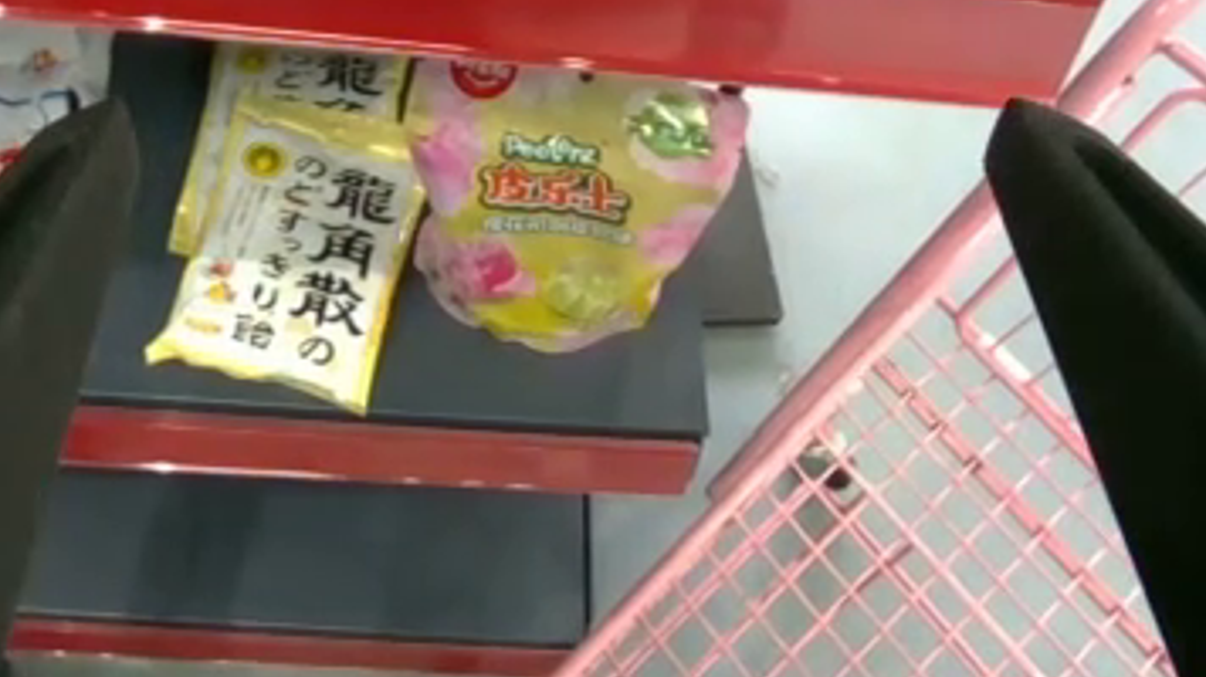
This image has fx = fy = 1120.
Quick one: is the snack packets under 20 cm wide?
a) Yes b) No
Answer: a) Yes
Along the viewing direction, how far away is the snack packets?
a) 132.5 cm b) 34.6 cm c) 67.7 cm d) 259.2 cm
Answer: c) 67.7 cm
